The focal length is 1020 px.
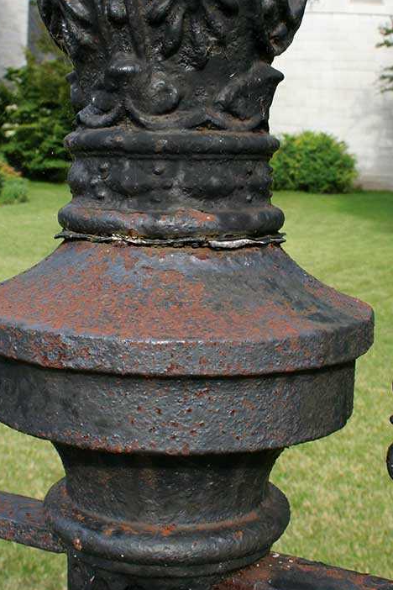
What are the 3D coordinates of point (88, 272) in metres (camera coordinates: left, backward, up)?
(0.13, -1.19, 0.03)

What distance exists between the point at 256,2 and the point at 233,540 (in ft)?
2.09

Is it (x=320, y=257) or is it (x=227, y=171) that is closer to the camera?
(x=227, y=171)

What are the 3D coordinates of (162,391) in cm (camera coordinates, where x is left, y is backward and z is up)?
(4, -111, -10)

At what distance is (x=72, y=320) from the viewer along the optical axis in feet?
3.66

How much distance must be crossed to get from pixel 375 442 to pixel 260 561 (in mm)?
5437

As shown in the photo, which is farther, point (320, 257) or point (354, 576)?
point (320, 257)

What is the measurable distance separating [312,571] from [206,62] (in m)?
0.65

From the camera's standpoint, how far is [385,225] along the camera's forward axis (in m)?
19.1

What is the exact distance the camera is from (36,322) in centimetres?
113

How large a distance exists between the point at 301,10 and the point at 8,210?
1851 cm

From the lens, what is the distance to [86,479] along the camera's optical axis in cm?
125

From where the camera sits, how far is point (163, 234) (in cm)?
118

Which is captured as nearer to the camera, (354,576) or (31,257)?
(354,576)

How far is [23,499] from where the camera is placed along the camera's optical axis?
5.24 ft

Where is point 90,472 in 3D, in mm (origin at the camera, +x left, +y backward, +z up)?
(126, -1235, -209)

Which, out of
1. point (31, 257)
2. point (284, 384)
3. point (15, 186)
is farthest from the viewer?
point (15, 186)

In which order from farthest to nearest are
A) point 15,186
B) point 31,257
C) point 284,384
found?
point 15,186 → point 31,257 → point 284,384

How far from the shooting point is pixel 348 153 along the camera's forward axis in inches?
1131

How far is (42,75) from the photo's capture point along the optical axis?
25.4m

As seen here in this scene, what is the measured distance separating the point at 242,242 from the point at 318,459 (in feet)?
17.3

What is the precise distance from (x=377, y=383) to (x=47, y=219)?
1073 centimetres

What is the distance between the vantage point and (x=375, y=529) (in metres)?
5.17
